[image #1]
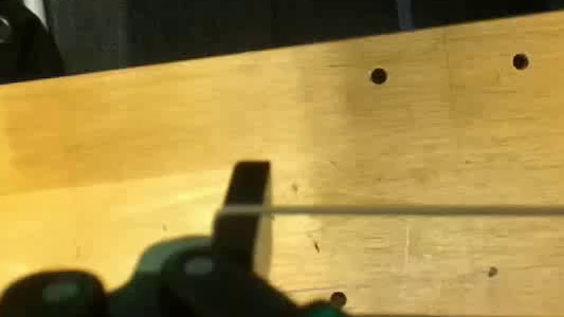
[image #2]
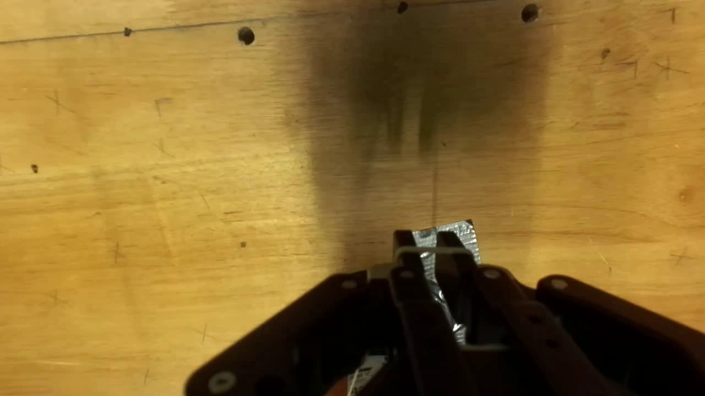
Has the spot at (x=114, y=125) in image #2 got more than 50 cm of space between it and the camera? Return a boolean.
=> false
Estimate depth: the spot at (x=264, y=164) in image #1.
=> 15.6 cm or so.
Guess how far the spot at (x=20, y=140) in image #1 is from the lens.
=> 48.5 cm from the camera.
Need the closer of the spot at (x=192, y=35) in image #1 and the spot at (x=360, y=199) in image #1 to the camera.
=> The nearer one is the spot at (x=360, y=199) in image #1.
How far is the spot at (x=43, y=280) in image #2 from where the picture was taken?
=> I'd say 29.2 cm.
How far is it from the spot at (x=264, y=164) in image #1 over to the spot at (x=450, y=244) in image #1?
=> That's roughly 30.8 cm.
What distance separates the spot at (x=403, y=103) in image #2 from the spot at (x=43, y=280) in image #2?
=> Around 28.4 cm.
